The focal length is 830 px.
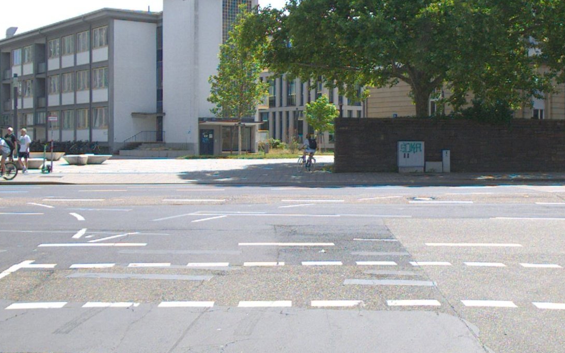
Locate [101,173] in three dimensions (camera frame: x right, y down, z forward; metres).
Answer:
(-7.80, -0.13, 36.58)

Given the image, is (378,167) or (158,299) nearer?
(158,299)

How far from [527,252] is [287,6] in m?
29.6

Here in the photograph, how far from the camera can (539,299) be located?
26.8 feet

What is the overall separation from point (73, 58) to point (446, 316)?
71.8m

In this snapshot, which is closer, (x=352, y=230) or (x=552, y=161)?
(x=352, y=230)

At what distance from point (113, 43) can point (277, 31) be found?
32.7 metres

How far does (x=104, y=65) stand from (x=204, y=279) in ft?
207

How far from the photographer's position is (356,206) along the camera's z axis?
18.2 metres

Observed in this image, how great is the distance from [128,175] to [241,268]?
87.1 ft

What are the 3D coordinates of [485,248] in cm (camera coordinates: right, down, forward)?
(290, 98, 1180)

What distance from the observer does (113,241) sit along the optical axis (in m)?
12.6

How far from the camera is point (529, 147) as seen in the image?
37.6 metres

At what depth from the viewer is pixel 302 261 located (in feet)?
34.2

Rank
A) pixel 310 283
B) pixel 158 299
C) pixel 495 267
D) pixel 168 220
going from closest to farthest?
pixel 158 299
pixel 310 283
pixel 495 267
pixel 168 220

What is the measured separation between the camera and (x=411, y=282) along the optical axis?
8863 mm

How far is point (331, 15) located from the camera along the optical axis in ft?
116

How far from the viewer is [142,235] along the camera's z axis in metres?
13.4

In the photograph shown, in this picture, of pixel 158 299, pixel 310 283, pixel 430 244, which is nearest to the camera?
pixel 158 299

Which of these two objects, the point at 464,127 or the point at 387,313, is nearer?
the point at 387,313

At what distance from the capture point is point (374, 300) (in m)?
8.02

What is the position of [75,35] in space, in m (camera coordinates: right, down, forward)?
(-18.32, -11.90, 74.88)

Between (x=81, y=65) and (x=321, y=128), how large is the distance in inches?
890
